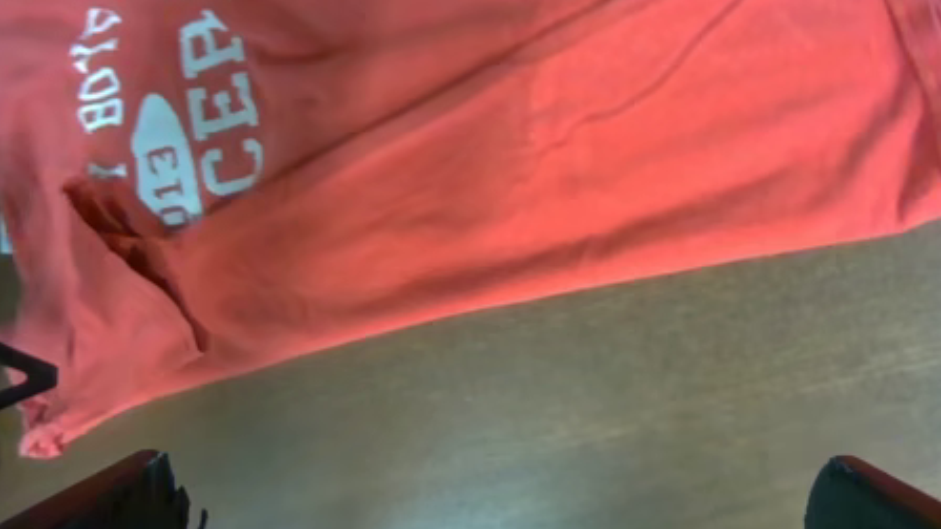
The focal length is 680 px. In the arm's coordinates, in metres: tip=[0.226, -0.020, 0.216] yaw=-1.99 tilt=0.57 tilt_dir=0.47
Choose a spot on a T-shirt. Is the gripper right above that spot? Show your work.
T-shirt: at (377, 97)
Spot straight below the gripper: (730, 280)
Offset right in the picture ≈ -0.186 m
Offset up in the picture ≈ 0.088 m
Picture right, in the arm's axes = (cos(yaw), sin(yaw)) = (cos(-1.99), sin(-1.99)) = (-0.407, -0.913)
Picture up, in the arm's axes = (-sin(yaw), cos(yaw)) = (0.913, -0.407)
Move = offset right × picture right + offset up × picture up = -0.186 × (-0.407, -0.913) + 0.088 × (0.913, -0.407) = (0.156, 0.134) m
Target = tip + move = (0.226, -0.020) + (0.156, 0.134) = (0.382, 0.114) m
Distance to move = √(0.156² + 0.134²) = 0.206 m
Lined up (within 0.02 m)? 0.206 ≥ 0.02, so no
